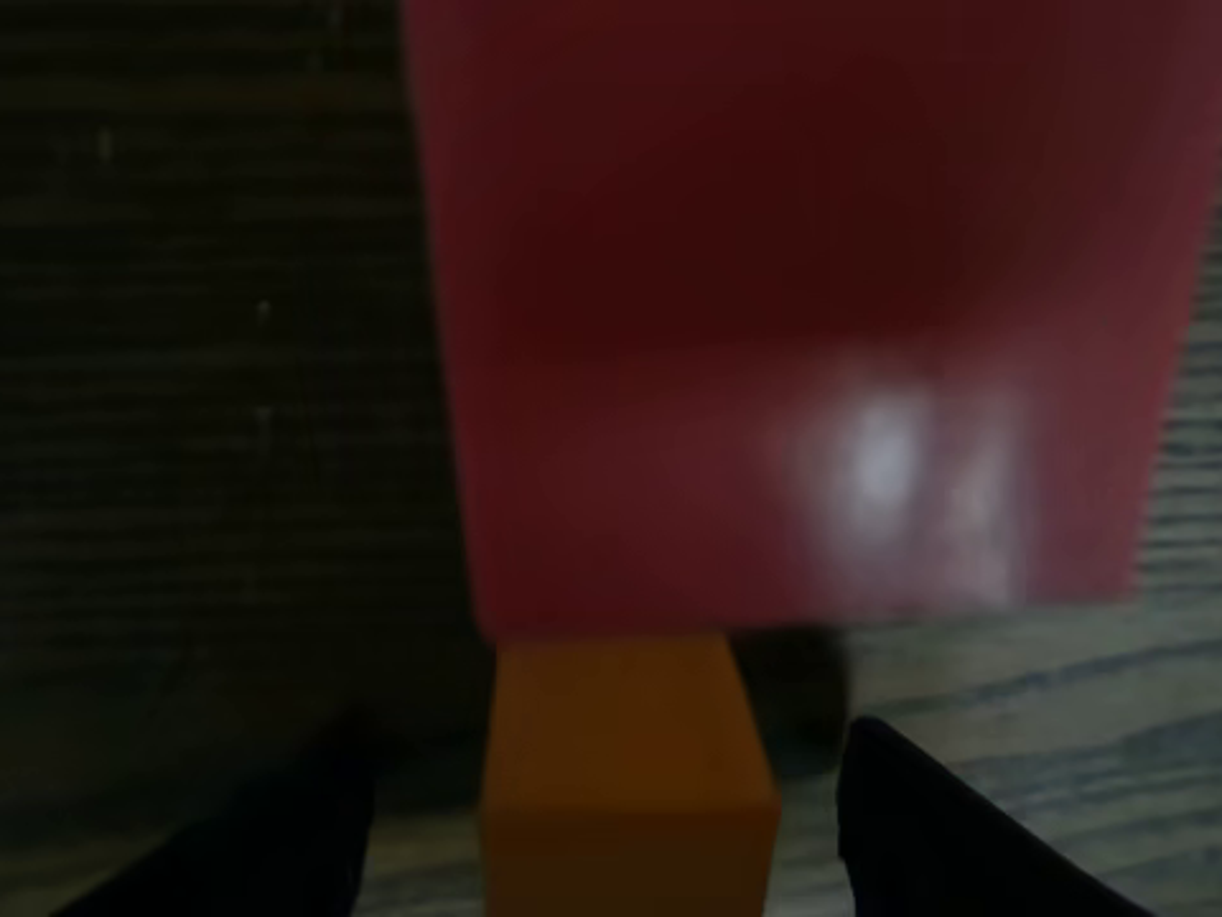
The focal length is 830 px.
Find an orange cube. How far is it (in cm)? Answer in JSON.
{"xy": [625, 780], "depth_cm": 7.0}
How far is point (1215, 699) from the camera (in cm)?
10.1
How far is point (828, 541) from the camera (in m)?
0.085
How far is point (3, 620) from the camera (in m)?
0.088
